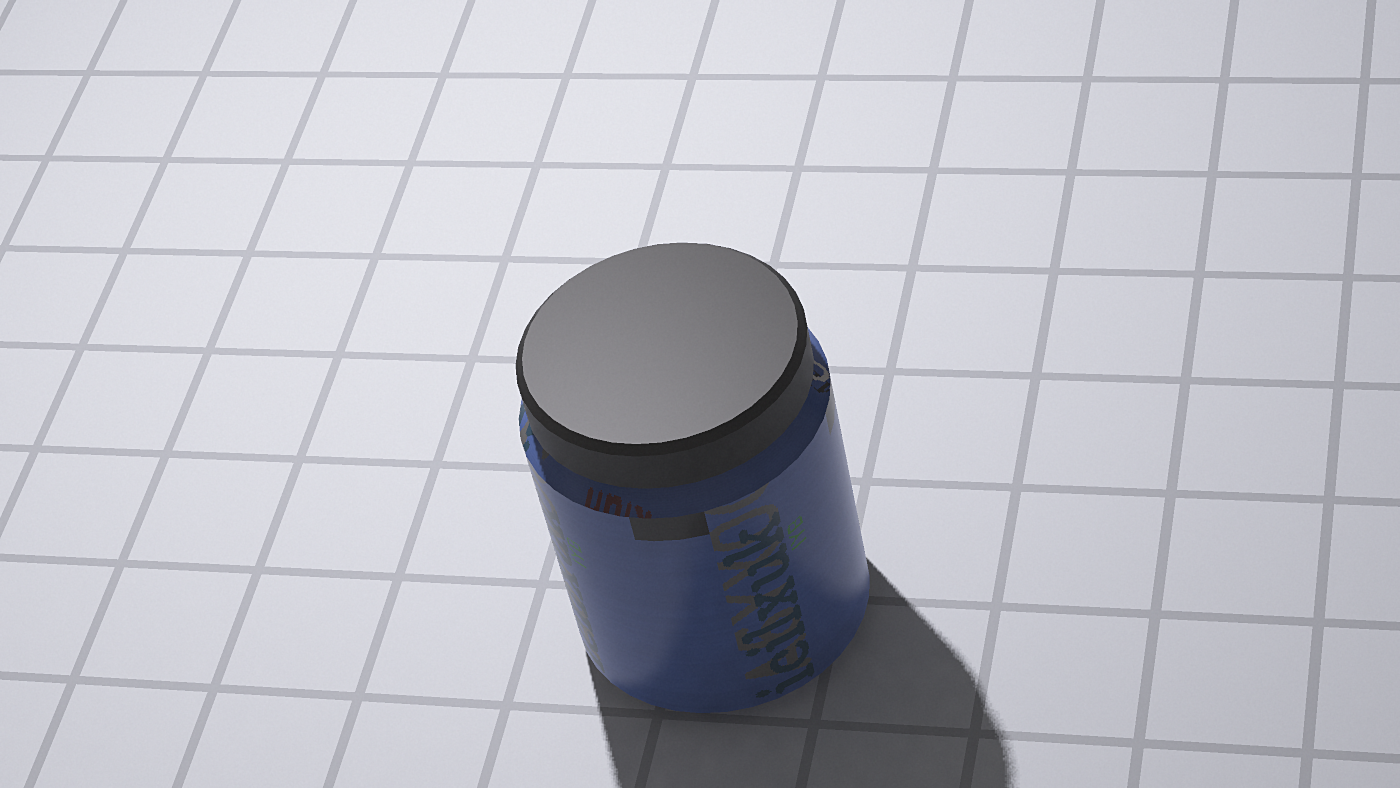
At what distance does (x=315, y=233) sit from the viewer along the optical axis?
92.8 centimetres

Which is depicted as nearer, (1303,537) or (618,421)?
(618,421)

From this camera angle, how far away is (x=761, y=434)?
71.6 centimetres

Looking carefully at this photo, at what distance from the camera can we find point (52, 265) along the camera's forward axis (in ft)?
3.078

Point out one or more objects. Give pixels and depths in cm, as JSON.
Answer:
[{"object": "jar", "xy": [693, 476], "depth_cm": 71.5}]

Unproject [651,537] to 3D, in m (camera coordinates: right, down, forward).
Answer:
(-0.011, 0.033, 0.726)

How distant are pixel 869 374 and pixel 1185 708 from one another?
0.143 meters

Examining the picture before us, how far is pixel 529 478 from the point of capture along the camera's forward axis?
0.846 m

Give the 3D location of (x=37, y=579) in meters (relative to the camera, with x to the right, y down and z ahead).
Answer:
(-0.179, 0.050, 0.850)

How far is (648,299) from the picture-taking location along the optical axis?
0.742m

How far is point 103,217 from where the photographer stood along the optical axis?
949 mm

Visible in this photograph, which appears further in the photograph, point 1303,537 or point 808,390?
point 1303,537

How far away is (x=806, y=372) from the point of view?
0.727 meters

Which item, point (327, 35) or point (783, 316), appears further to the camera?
point (327, 35)

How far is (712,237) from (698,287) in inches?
6.24

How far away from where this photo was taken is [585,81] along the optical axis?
95.6cm

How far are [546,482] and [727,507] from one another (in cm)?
4.5

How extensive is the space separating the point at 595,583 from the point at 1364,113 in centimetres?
28.3
